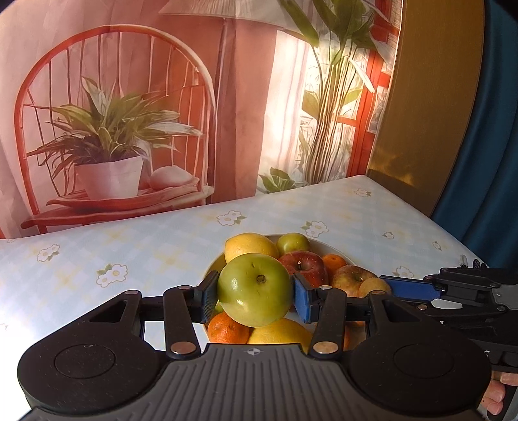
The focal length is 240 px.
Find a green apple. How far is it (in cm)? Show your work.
Pixel: (254, 282)
Endpoints: (255, 253), (255, 327)
Apparent size = 327 - 253 = 74 px
Actual size ~ 4.2 cm
Depth = focal length * actual size / apparent size = 240 * 4.2 / 74 = 13.6 cm
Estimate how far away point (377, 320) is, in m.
0.069
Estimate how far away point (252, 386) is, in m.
0.045
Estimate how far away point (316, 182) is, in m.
0.653
